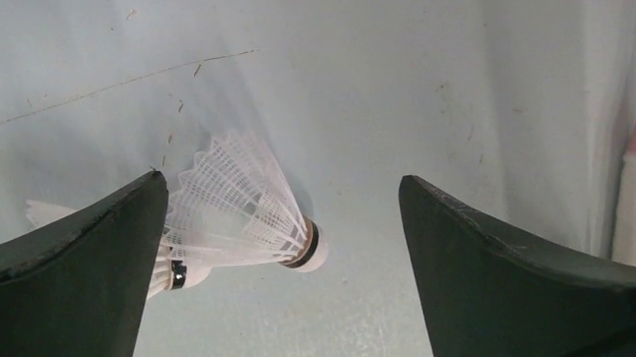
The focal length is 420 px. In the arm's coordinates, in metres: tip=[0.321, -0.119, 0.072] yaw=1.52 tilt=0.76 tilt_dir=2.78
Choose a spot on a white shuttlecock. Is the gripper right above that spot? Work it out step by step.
White shuttlecock: at (235, 221)
Going straight down, the gripper lands at: (245, 146)
Offset right in the picture ~ -0.006 m
Offset up in the picture ~ -0.038 m
Picture right, in the arm's axes = (cos(yaw), sin(yaw)) = (cos(1.52), sin(1.52)) = (0.051, 0.999)
Picture up, in the arm's axes = (-sin(yaw), cos(yaw)) = (-0.999, 0.051)
Move = offset right * picture right + offset up * picture up = -0.006 * (0.051, 0.999) + (-0.038) * (-0.999, 0.051) = (0.038, -0.008) m
New position = tip + move = (0.321, -0.119) + (0.038, -0.008) = (0.359, -0.127) m
Distance to move = sqrt(0.038**2 + (-0.008)**2) = 0.039 m
Lined up (within 0.02 m)? 0.039 >= 0.02, so no
